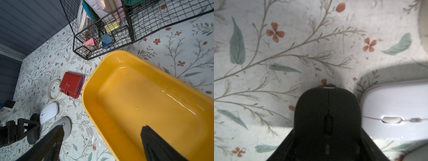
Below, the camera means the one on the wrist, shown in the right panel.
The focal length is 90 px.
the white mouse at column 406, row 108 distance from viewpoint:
7.0 centimeters
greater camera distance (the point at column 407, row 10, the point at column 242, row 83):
the point at column 242, row 83
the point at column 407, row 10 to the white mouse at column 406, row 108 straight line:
7.6 centimeters
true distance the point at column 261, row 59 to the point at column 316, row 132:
7.5 centimeters
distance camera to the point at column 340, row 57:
8.2 centimeters
